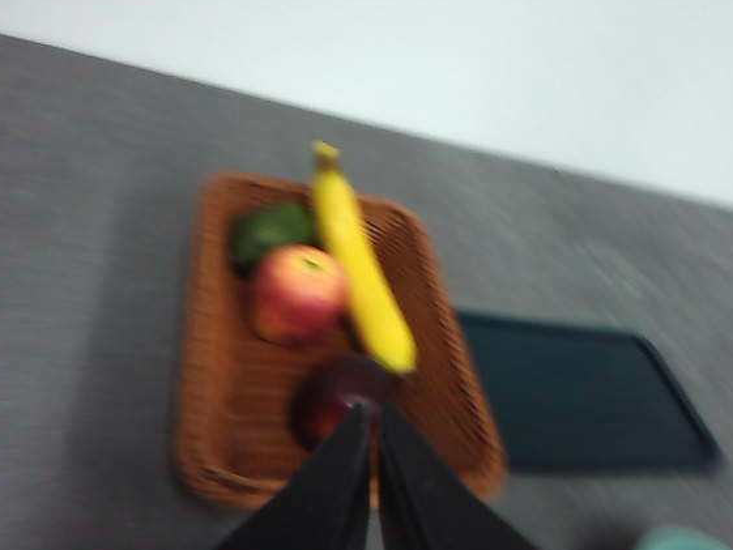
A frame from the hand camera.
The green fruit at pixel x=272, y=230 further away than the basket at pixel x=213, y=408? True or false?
true
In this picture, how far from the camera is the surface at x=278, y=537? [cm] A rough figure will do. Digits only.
8
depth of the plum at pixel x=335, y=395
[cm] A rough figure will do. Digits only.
35
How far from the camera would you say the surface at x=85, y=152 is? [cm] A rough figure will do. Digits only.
55
